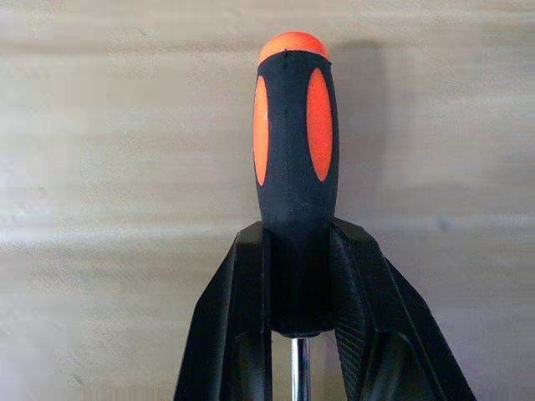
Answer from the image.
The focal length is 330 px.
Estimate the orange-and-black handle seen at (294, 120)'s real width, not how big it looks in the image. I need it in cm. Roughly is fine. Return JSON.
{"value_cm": 2}

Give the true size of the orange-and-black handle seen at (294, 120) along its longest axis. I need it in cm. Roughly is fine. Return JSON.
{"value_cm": 8}

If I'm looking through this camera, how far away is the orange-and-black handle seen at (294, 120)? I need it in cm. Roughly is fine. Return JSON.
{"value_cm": 9}

